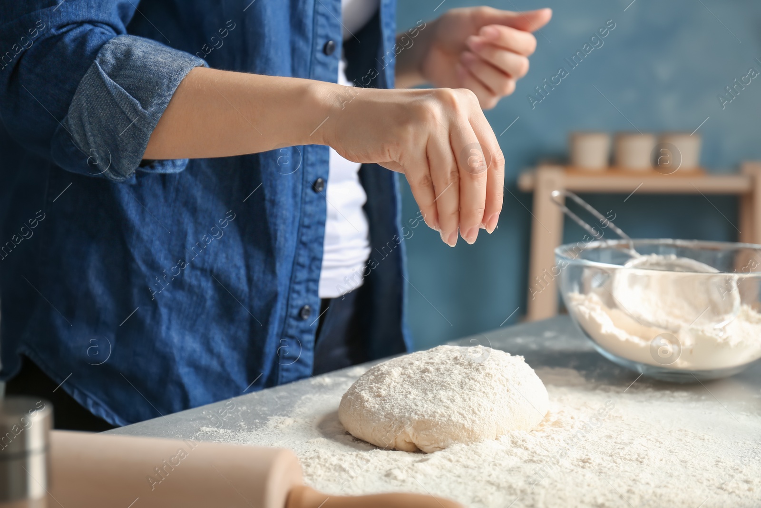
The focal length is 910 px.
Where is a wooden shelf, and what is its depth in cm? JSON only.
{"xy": [643, 181], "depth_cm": 183.6}
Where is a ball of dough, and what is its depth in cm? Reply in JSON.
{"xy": [443, 399], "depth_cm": 75.2}
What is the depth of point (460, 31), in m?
1.095
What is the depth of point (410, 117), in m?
0.717
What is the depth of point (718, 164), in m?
2.056
